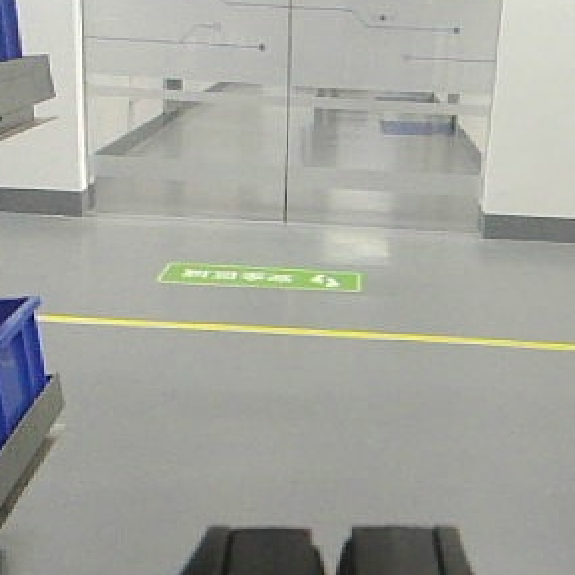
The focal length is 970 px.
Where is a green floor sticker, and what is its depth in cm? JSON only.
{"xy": [184, 273], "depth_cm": 369.0}
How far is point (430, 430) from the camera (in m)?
2.431
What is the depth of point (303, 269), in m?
3.816
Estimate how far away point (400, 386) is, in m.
2.700
